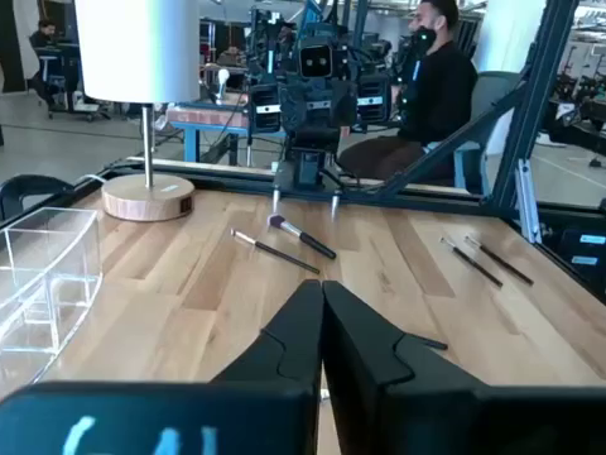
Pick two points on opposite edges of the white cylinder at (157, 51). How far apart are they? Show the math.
True size: about 14.9 cm
Edge pixels: (81, 51), (198, 51)
Size in pixels = 198 - 81 = 117 px
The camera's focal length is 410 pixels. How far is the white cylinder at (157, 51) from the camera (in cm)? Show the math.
Depth = focal length * true size / size in pixels = 410 * 14.9 / 117 = 52.2 cm
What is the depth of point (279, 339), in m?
0.071
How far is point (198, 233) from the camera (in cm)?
57.8
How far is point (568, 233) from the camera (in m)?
0.749
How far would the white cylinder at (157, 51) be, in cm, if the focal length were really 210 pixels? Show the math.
Depth = focal length * true size / size in pixels = 210 * 14.9 / 117 = 26.7 cm
